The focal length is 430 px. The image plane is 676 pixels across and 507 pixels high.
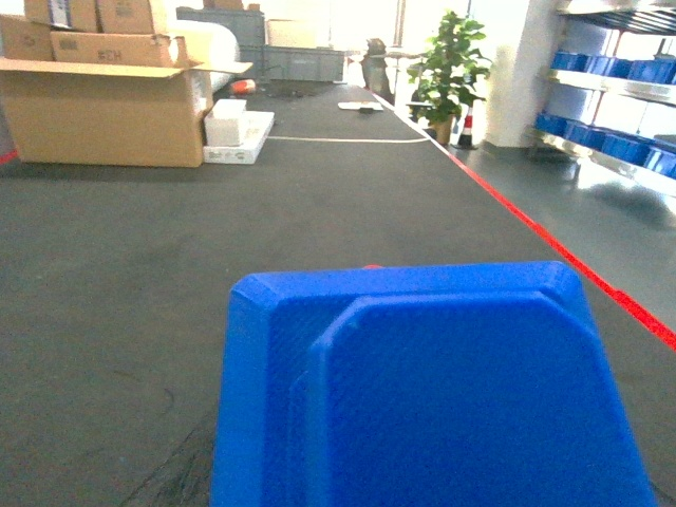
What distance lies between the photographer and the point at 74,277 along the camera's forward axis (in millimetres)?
646

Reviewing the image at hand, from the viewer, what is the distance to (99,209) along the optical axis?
880mm

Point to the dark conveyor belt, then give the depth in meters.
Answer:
[160,265], 0.695 meters

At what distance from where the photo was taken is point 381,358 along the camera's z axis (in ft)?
0.230

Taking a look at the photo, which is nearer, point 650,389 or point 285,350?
point 285,350

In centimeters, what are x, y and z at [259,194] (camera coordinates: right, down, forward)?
(-21.0, -16.2, 100.4)

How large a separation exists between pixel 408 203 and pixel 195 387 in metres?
0.682

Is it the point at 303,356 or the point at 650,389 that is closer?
the point at 303,356

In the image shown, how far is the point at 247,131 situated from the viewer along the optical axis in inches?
52.75

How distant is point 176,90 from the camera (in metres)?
1.038

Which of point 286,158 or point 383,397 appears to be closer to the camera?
point 383,397

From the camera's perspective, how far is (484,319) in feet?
0.249

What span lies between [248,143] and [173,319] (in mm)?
782

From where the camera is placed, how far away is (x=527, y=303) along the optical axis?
7.5 centimetres

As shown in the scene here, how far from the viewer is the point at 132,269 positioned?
67.6 centimetres

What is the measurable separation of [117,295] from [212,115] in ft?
2.347

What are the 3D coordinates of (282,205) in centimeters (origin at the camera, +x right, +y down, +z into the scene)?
(-14.7, -13.0, 95.4)

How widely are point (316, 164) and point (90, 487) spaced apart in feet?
3.289
